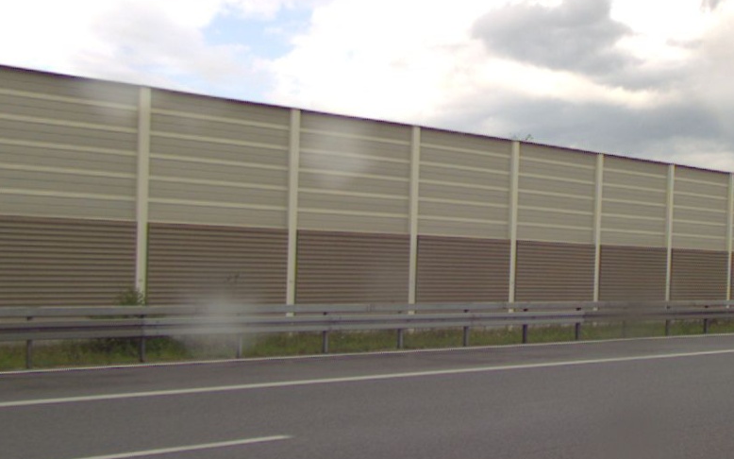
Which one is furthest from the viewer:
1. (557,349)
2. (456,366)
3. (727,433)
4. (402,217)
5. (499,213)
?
(499,213)

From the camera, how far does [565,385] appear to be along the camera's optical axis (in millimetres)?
12891

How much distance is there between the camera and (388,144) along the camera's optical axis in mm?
26248

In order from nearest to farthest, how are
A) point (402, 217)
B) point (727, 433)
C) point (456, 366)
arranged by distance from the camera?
1. point (727, 433)
2. point (456, 366)
3. point (402, 217)

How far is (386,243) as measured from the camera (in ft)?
85.3

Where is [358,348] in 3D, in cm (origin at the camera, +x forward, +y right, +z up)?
(2077, -17, -254)

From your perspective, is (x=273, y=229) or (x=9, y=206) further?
(x=273, y=229)

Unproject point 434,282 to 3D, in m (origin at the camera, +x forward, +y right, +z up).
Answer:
(26.98, 1.98, -1.48)

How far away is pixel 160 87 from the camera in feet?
73.1

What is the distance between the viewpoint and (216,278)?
23.0 m

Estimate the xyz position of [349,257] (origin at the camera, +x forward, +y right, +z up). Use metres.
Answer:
(25.24, -0.44, -0.72)

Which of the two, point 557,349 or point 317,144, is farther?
point 317,144

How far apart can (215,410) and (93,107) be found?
41.3 feet

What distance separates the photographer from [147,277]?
2200 centimetres

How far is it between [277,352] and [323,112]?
7.71 meters

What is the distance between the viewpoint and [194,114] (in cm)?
2292

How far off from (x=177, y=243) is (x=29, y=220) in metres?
3.31

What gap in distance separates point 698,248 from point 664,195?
265 centimetres

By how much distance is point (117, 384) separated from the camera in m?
13.2

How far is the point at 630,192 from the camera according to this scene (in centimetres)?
3241

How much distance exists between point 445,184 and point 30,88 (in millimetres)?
11721

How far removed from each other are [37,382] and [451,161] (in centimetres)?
1637

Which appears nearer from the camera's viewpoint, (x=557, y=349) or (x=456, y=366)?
(x=456, y=366)
